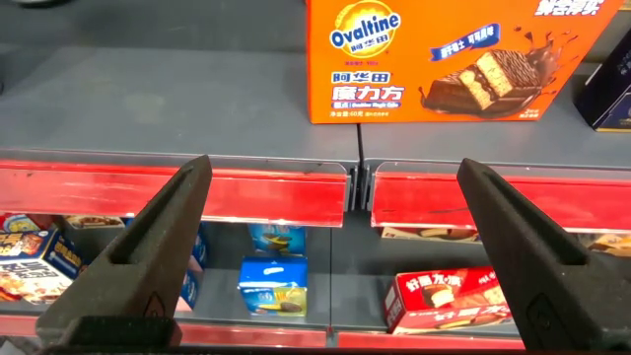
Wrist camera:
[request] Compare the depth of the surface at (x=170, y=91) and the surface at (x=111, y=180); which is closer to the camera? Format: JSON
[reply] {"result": "surface at (x=111, y=180)"}
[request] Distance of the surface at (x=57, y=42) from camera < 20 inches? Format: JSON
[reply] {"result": true}
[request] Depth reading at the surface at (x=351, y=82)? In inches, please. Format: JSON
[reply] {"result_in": 9.3}
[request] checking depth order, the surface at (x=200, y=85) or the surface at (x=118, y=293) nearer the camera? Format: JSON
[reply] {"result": "surface at (x=118, y=293)"}
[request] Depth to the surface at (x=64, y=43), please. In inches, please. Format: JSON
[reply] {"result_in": 12.6}
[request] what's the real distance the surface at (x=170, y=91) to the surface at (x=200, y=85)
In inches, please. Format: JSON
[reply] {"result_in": 1.0}
